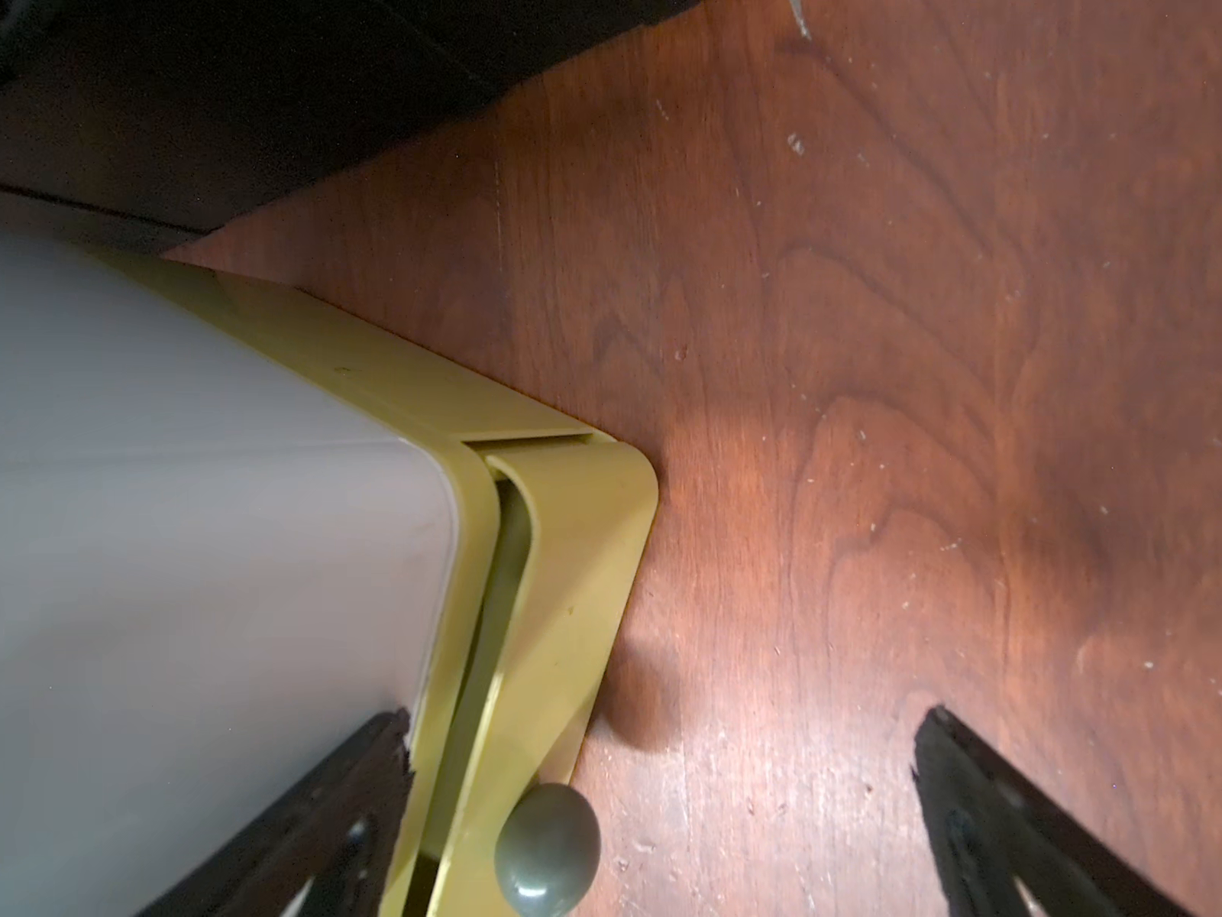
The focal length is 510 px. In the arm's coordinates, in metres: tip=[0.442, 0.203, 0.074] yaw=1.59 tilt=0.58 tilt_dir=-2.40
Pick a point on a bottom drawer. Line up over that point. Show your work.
Bottom drawer: at (566, 539)
Going straight down, the gripper lands at: (753, 627)
Gap right in the picture ≈ -0.029 m
Gap up in the picture ≈ 0.032 m
Picture right, in the arm's axes = (cos(yaw), sin(yaw)) = (cos(1.59), sin(1.59)) = (-0.019, 1.000)
Picture up, in the arm's axes = (-sin(yaw), cos(yaw)) = (-1.000, -0.019)
Move = gap right × picture right + gap up × picture up = -0.029 × (-0.019, 1.000) + 0.032 × (-1.000, -0.019) = (-0.031, -0.030) m
New position = tip + move = (0.442, 0.203) + (-0.031, -0.030) = (0.411, 0.173) m
Distance to move = √((-0.031)² + (-0.030)²) = 0.043 m
Lined up before the move (within 0.02 m)? 0.043 ≥ 0.02, so no
